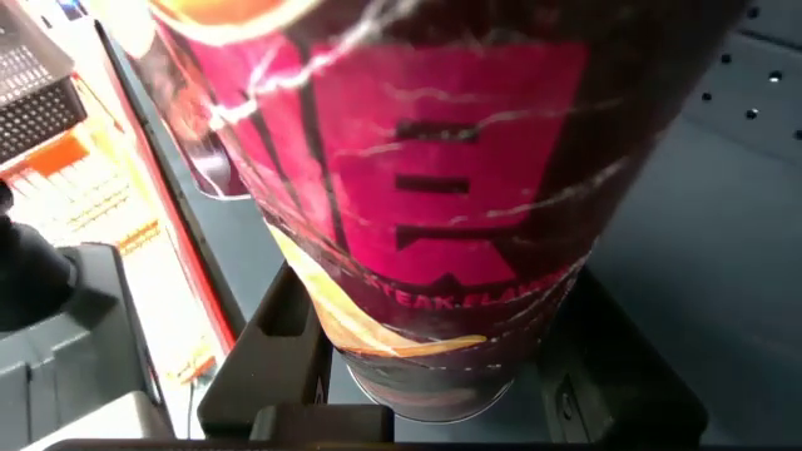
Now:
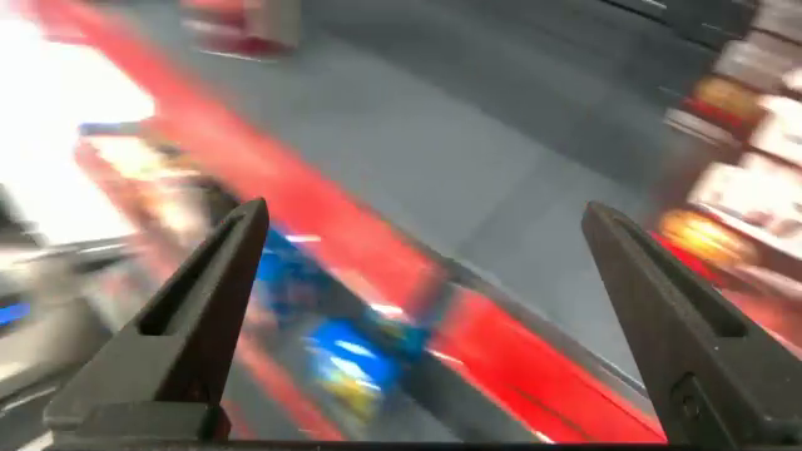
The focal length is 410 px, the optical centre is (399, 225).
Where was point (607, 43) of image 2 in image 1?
out of view
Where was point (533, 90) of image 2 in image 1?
out of view
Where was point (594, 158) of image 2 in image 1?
out of view
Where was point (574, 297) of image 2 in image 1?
out of view
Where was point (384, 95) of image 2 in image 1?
out of view
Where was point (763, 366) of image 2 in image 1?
on the gripper
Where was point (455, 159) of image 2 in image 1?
out of view
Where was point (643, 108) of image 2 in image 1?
out of view
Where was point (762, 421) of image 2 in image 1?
on the gripper
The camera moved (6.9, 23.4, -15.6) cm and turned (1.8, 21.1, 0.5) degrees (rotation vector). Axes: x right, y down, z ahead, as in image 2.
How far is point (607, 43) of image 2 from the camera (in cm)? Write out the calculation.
Match in image 1: out of view, so can't triangulate
Depth by eye ≈ 38.9 cm
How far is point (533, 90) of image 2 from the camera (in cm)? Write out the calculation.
Match in image 1: out of view, so can't triangulate
Depth by eye ≈ 33.7 cm
